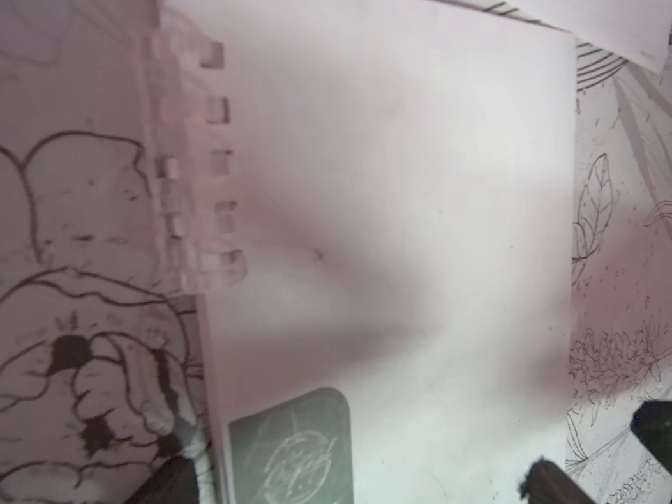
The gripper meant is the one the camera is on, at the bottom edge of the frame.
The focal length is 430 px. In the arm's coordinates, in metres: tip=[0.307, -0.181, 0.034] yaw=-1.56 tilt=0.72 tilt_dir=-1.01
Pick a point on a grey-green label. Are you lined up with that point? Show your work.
Grey-green label: pixel (295, 503)
Going straight down, the gripper lands at: (311, 435)
Gap right in the image ≈ -0.005 m
Gap up in the image ≈ -0.017 m
Image right, in the arm's axes = (cos(yaw), sin(yaw)) = (cos(-1.56), sin(-1.56)) = (0.011, -1.000)
Image up, in the arm's axes = (-sin(yaw), cos(yaw)) = (1.000, 0.011)
Move = gap right × image right + gap up × image up = -0.005 × (0.011, -1.000) + (-0.017) × (1.000, 0.011) = (-0.017, 0.005) m
Goal = tip + move = (0.307, -0.181) + (-0.017, 0.005) = (0.290, -0.176) m
Distance to move = √((-0.017)² + 0.005²) = 0.018 m
Lined up (within 0.02 m)? 0.018 < 0.02, so yes
